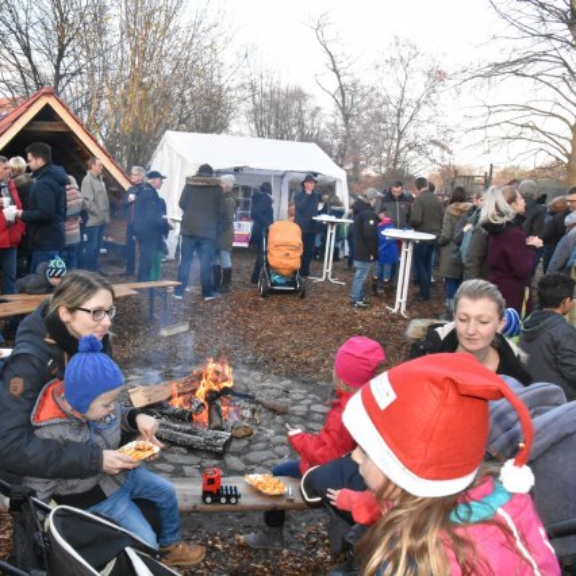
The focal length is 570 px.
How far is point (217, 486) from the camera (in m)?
3.467
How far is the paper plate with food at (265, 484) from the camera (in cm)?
361.5
